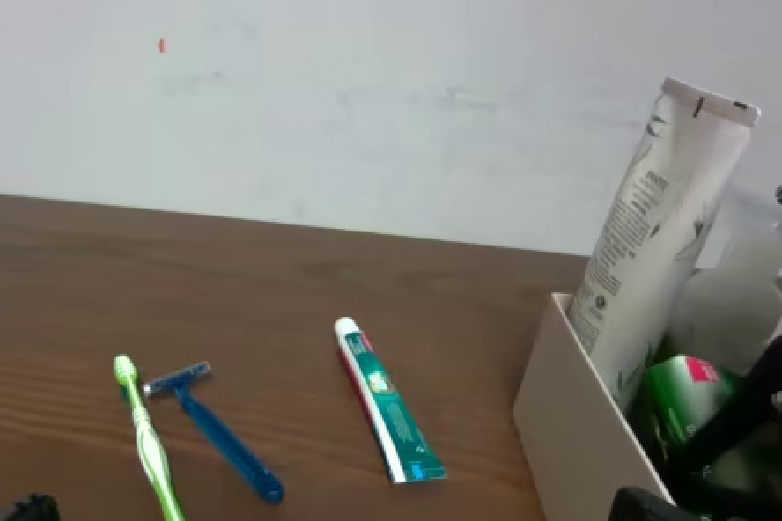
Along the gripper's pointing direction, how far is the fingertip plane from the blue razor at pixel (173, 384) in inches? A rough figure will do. 10 inches along the approach axis.
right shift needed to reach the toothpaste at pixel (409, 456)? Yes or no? yes
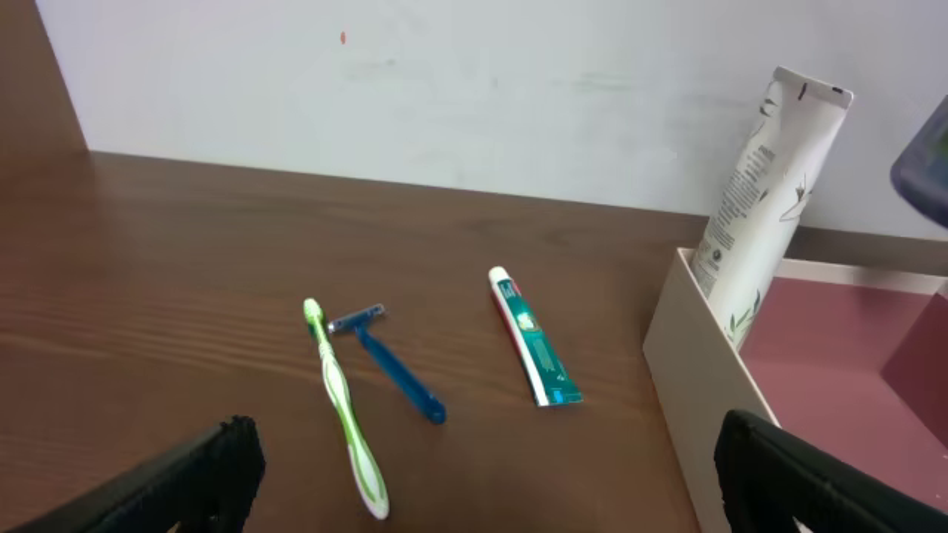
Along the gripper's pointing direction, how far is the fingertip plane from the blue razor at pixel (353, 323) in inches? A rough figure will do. 9 inches along the approach axis.
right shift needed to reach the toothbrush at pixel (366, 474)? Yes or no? no
